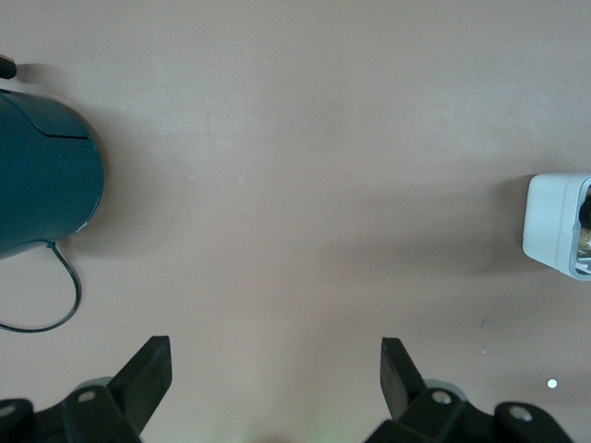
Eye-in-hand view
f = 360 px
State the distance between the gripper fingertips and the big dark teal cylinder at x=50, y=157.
443 mm
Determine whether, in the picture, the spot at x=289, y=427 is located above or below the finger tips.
below
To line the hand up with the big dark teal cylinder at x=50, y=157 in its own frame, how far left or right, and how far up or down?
left: 305 mm, up: 123 mm
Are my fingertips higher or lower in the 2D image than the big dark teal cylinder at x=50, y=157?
lower
